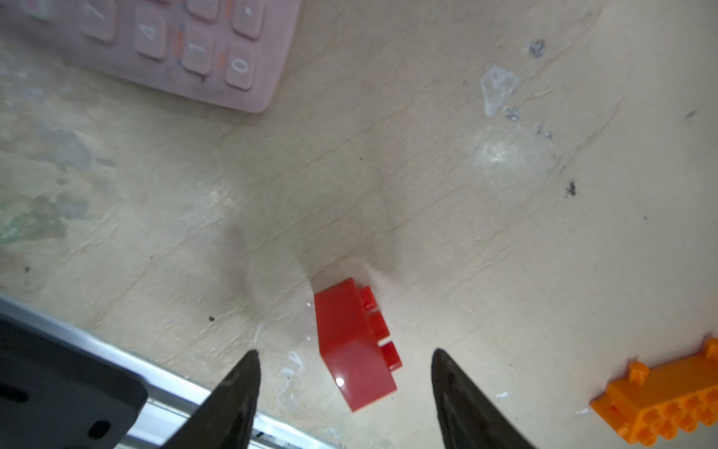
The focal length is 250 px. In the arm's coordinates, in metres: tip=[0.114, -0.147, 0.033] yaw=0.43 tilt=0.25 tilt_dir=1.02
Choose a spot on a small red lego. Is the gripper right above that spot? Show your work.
Small red lego: at (353, 346)
Going straight down, the gripper lands at: (342, 362)
Error right in the picture ≈ 0.003 m
Error up in the picture ≈ 0.011 m
Picture right, in the arm's axes = (cos(yaw), sin(yaw)) = (cos(0.43), sin(0.43)) = (0.909, 0.417)
Picture up, in the arm's axes = (-sin(yaw), cos(yaw)) = (-0.417, 0.909)
Move = error right * picture right + error up * picture up = 0.003 * (0.909, 0.417) + 0.011 * (-0.417, 0.909) = (-0.002, 0.011) m
Target = tip + move = (0.114, -0.147) + (-0.002, 0.011) = (0.112, -0.136) m
Length of the move = sqrt((-0.002)^2 + 0.011^2) = 0.011 m
Lined up (within 0.02 m)? 0.011 < 0.02, so yes
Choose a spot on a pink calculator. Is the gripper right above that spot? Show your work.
Pink calculator: at (175, 47)
Going straight down, the gripper lands at: (342, 362)
Error right in the picture ≈ -0.042 m
Error up in the picture ≈ 0.097 m
Picture right, in the arm's axes = (cos(yaw), sin(yaw)) = (cos(0.43), sin(0.43)) = (0.909, 0.417)
Picture up, in the arm's axes = (-sin(yaw), cos(yaw)) = (-0.417, 0.909)
Move = error right * picture right + error up * picture up = -0.042 * (0.909, 0.417) + 0.097 * (-0.417, 0.909) = (-0.079, 0.071) m
Target = tip + move = (0.114, -0.147) + (-0.079, 0.071) = (0.035, -0.076) m
Length of the move = sqrt((-0.079)^2 + 0.071^2) = 0.106 m
Lined up (within 0.02 m)? 0.106 >= 0.02, so no
